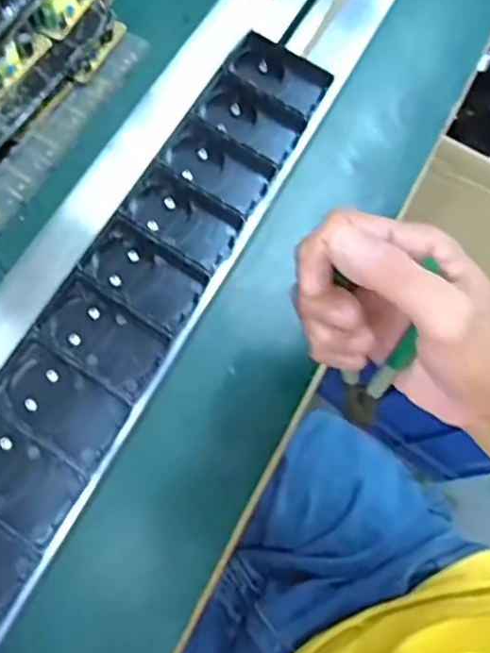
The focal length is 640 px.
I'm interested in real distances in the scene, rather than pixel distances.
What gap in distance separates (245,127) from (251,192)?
5.1 centimetres

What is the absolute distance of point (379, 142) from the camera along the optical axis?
0.508 m

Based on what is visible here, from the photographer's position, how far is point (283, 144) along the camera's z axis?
0.423m

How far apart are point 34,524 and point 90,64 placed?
319mm

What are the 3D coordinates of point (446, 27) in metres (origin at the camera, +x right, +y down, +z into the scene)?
(0.175, -0.260, 0.540)

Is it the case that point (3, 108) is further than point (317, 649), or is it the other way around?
point (317, 649)

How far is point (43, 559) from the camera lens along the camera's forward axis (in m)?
0.347

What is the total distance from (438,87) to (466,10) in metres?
0.087

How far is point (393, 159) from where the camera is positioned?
512mm

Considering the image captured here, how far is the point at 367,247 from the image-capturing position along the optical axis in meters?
0.288

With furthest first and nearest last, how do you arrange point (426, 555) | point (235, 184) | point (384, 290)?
point (426, 555)
point (235, 184)
point (384, 290)

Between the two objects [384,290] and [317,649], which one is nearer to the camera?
[384,290]

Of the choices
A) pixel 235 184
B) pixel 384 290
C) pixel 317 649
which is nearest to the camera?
pixel 384 290

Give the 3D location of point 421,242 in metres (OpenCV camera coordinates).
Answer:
(0.084, -0.042, 0.316)

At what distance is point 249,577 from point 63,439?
10.03 inches

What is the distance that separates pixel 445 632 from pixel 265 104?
1.177 ft

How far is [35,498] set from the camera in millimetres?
346

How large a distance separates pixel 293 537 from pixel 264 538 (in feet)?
0.073

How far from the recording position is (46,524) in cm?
34.6

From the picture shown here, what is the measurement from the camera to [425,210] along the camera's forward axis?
0.589m

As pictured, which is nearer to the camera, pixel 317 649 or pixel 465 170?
pixel 317 649

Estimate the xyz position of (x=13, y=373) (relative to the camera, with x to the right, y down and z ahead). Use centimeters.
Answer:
(-13.1, 2.5, 36.0)

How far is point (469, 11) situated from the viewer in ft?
1.834
